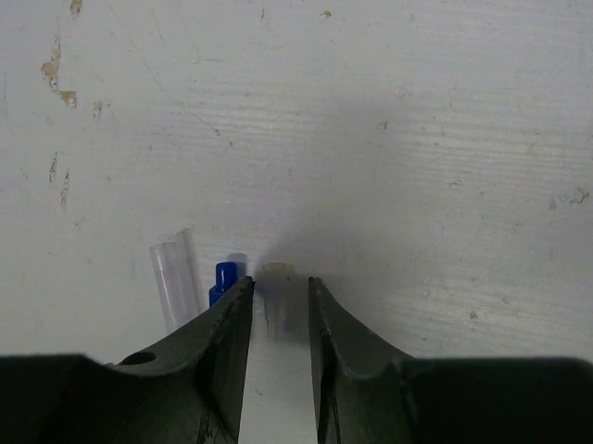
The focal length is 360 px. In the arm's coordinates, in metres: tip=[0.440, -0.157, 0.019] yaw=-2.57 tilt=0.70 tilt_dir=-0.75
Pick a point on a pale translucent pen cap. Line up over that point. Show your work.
Pale translucent pen cap: at (275, 293)
Spot straight below the gripper: (285, 280)
Error right in the picture ≈ -0.005 m
Error up in the picture ≈ -0.005 m
Picture right, in the arm's axes = (cos(yaw), sin(yaw)) = (cos(-2.57), sin(-2.57)) = (-0.841, -0.541)
Picture up, in the arm's axes = (-sin(yaw), cos(yaw)) = (0.541, -0.841)
Move = error right × picture right + error up × picture up = -0.005 × (-0.841, -0.541) + (-0.005) × (0.541, -0.841) = (0.001, 0.007) m
Goal = tip + move = (0.440, -0.157) + (0.001, 0.007) = (0.441, -0.150) m
Length of the move = √(0.001² + 0.007²) = 0.007 m
Lined up already (within 0.02 m)? 0.007 < 0.02, so yes
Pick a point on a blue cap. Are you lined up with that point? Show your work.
Blue cap: at (224, 277)
Spot straight below the gripper: (285, 280)
Error right in the picture ≈ -0.025 m
Error up in the picture ≈ 0.002 m
Picture right, in the arm's axes = (cos(yaw), sin(yaw)) = (cos(-2.57), sin(-2.57)) = (-0.841, -0.541)
Picture up, in the arm's axes = (-sin(yaw), cos(yaw)) = (0.541, -0.841)
Move = error right × picture right + error up × picture up = -0.025 × (-0.841, -0.541) + 0.002 × (0.541, -0.841) = (0.022, 0.012) m
Goal = tip + move = (0.440, -0.157) + (0.022, 0.012) = (0.462, -0.145) m
Length of the move = √(0.022² + 0.012²) = 0.025 m
Lined up (within 0.02 m)? 0.025 ≥ 0.02, so no
